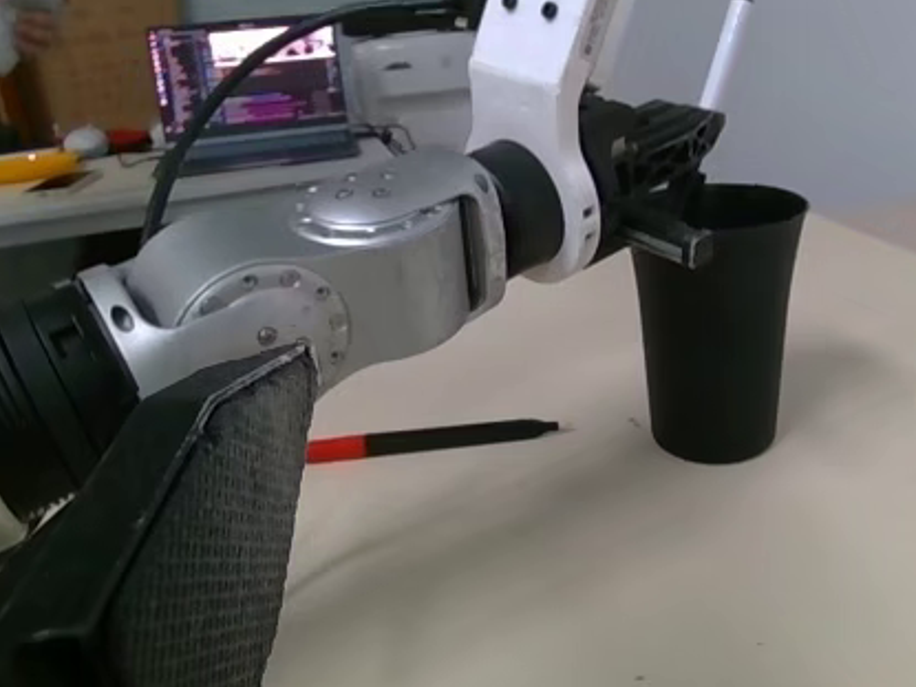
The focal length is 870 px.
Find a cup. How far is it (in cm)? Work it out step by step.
Pixel: (711, 319)
Edge pixels: (641, 311), (783, 332)
Size in the image = √((783 − 641)² + (332 − 311)²) = 144 px
Real size ≈ 6.4 cm
Depth = focal length × real size ÷ size in the image = 870 × 6.4 ÷ 144 = 38.7 cm
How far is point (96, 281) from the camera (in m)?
0.232
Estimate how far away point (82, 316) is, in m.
0.227
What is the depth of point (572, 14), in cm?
27.4
